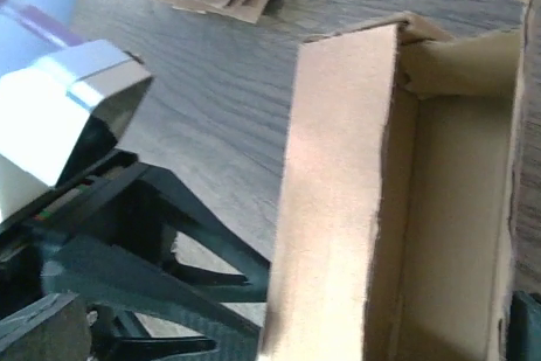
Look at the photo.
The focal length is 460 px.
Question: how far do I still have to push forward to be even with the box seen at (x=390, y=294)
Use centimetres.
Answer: 10.1

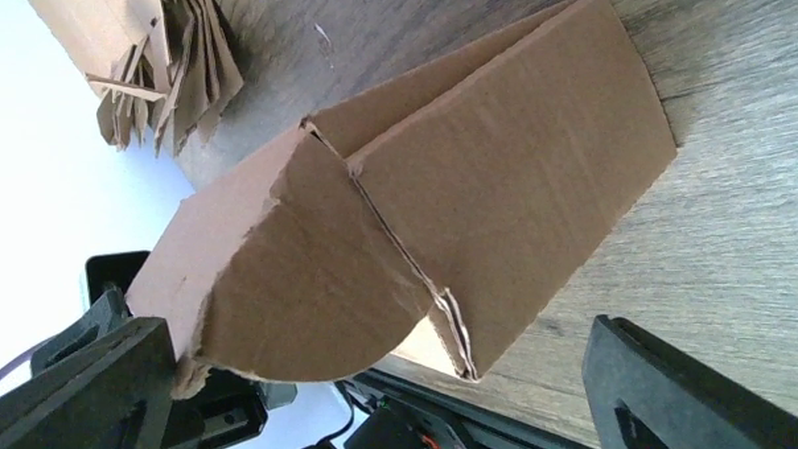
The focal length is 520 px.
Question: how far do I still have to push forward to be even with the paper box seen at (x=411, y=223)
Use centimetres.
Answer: 1.0

